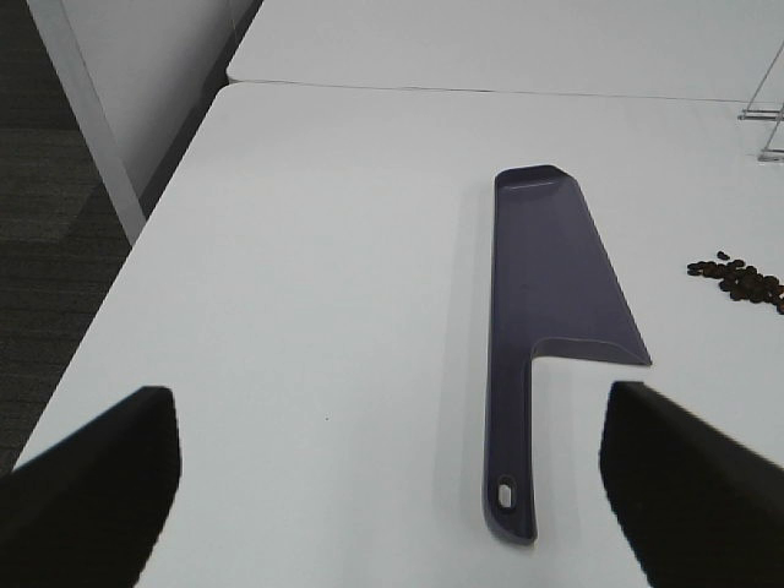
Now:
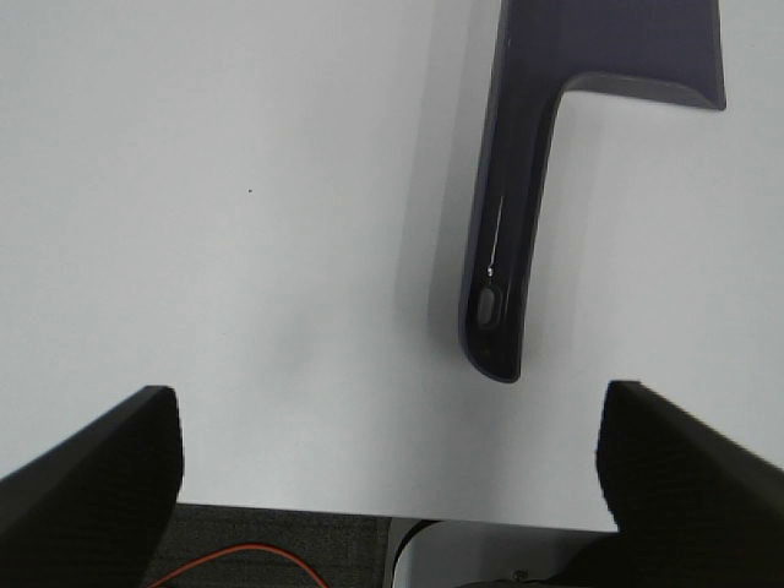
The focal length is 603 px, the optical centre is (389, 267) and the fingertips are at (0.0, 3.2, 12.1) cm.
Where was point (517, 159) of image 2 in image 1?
[511, 396]
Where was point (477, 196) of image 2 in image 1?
[486, 426]
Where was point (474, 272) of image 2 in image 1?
[491, 468]
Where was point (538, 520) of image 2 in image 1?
out of view
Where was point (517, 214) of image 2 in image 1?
[518, 431]
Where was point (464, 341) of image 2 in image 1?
[489, 515]
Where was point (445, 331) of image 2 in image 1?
[474, 518]
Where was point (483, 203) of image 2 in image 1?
[491, 426]
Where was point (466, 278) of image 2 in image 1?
[485, 475]
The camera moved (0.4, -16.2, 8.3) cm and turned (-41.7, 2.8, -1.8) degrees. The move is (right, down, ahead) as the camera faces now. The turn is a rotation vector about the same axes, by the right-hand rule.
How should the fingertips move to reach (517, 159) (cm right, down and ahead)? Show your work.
In image 1: (511, 396)
Lens distortion: small
Corrected for the turn = (511, 396) rotated by (41.7, -2.8, 1.8) degrees = (495, -71)
Parallax in y = -71 - 159 = -230 px
Pixels from centre = -71 - 267 = -338 px
Depth = (focal length × move down - pixels from centre × move ahead) / parallax = (603 × (-16.2) - (-338) × 8.3) / (-230) = (-9768.6 - (-2805.4)) / (-230) = -6963.2 / (-230) = 30.3 cm
Right of the camera = (x - centre x) × depth / focal length = (517 - 389) × 30.3 / 603 = 6.4 cm
Down from the camera = (y - centre y) × depth / focal length = (159 - 267) × 30.3 / 603 = -5.4 cm
Offset = (right, down, depth) - fingertips = (6.4, -5.4, 30.3) - (0.0, 3.2, 12.1) = (6.4, -8.6, 18.2) cm
Is that point where the fingertips would close? no
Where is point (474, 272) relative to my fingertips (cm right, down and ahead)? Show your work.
In image 1: (491, 468)
Lens distortion: small
Corrected for the turn = (491, 468) rotated by (41.7, -2.8, 1.8) degrees = (463, 11)
Parallax in y = 11 - 272 = -261 px
Pixels from centre = 11 - 267 = -256 px
Depth = (focal length × move down - pixels from centre × move ahead) / parallax = (603 × (-16.2) - (-256) × 8.3) / (-261) = (-9768.6 - (-2124.8)) / (-261) = -7643.8 / (-261) = 29.3 cm
Right of the camera = (x - centre x) × depth / focal length = (474 - 389) × 29.3 / 603 = 4.1 cm
Down from the camera = (y - centre y) × depth / focal length = (272 - 267) × 29.3 / 603 = 0.2 cm
Offset = (right, down, depth) - fingertips = (4.1, 0.2, 29.3) - (0.0, 3.2, 12.1) = (4.1, -3.0, 17.2) cm
Is that point where the fingertips would close? no
